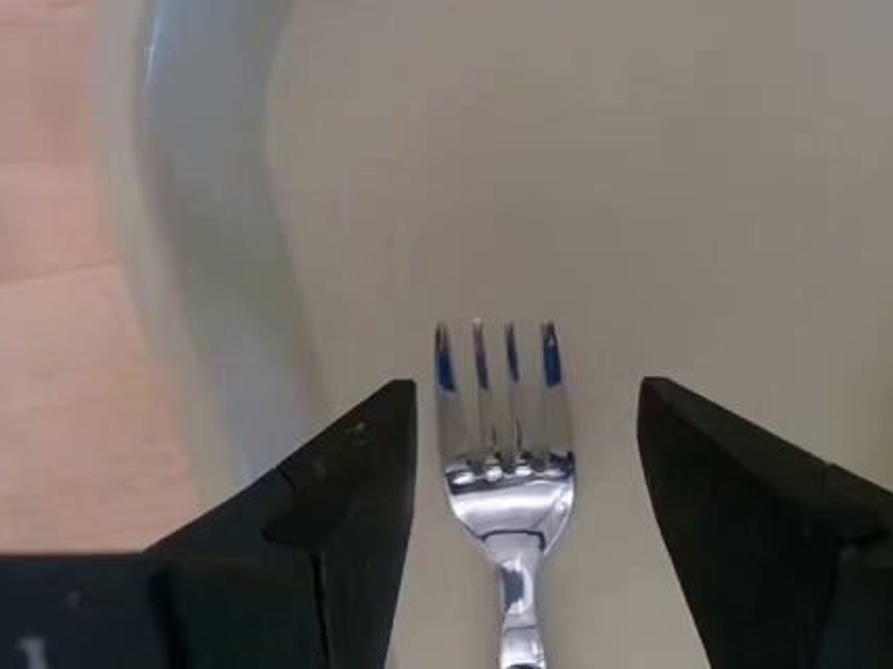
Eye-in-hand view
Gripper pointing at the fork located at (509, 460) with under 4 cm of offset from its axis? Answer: yes
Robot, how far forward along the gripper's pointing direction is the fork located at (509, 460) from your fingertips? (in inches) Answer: 0.7 in
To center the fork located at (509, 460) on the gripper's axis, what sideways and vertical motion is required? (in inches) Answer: left 0.1 in; down 0.8 in
